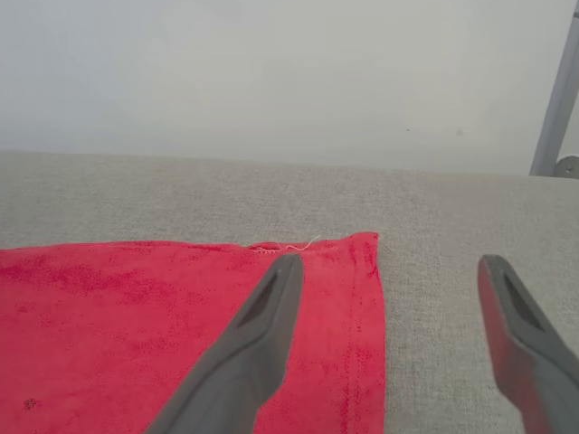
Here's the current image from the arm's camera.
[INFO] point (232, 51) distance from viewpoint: 21 in
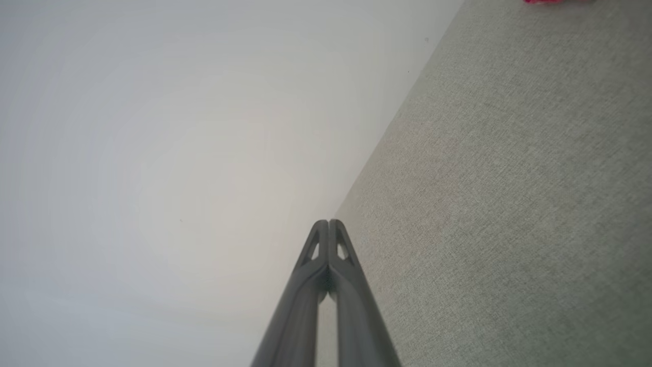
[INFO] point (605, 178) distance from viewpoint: 4 in
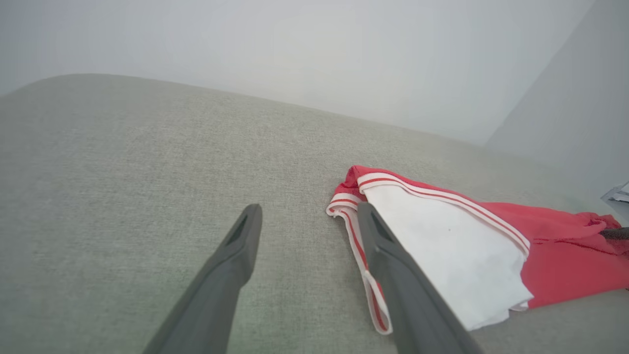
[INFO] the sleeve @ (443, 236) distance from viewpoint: 7 in
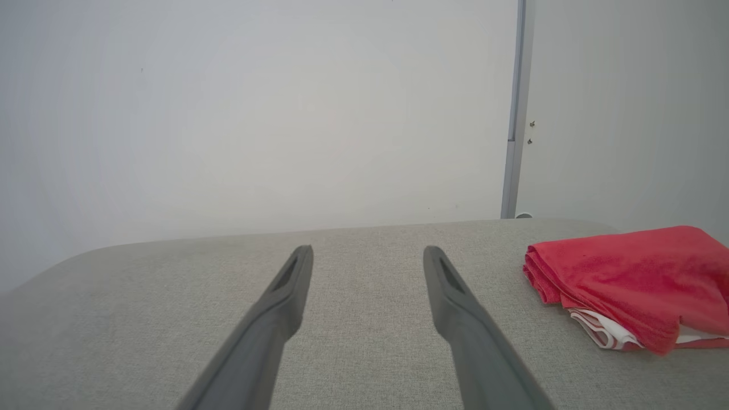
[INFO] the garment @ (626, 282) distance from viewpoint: 10 in
